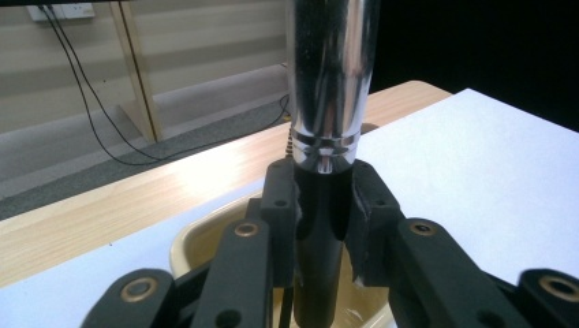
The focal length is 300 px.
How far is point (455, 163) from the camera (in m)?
0.36
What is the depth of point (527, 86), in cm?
86.7
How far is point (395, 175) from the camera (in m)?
0.34
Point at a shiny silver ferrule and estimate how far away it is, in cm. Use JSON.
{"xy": [332, 26], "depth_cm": 6.3}
